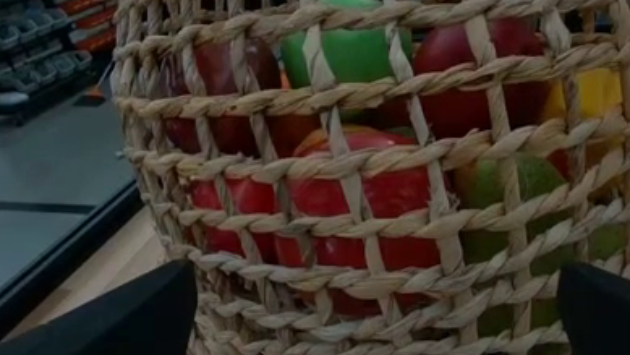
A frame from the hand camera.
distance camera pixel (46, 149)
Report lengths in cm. 360.1 cm
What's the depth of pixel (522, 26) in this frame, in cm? 17.6 cm
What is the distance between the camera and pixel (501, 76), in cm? 16.6 cm
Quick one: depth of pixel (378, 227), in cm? 18.1 cm
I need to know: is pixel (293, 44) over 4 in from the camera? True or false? true
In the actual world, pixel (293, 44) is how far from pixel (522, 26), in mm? 79 mm
